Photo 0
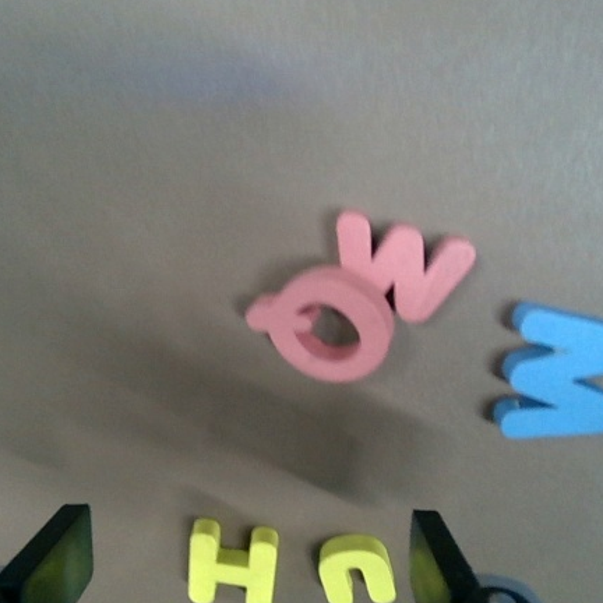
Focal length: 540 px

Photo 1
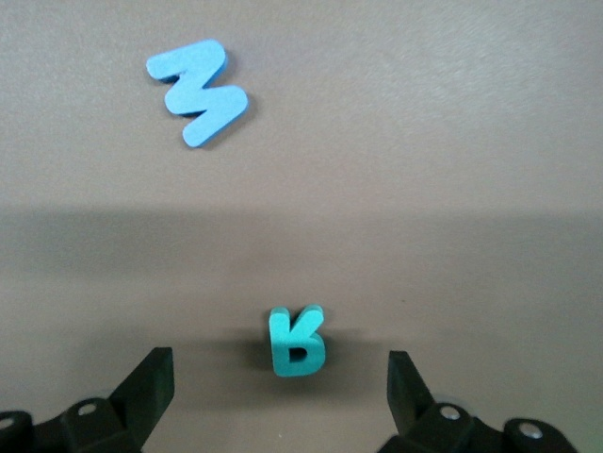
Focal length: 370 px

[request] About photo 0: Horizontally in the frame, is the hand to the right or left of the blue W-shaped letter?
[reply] Left
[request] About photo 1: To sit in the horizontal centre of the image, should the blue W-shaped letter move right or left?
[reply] Right
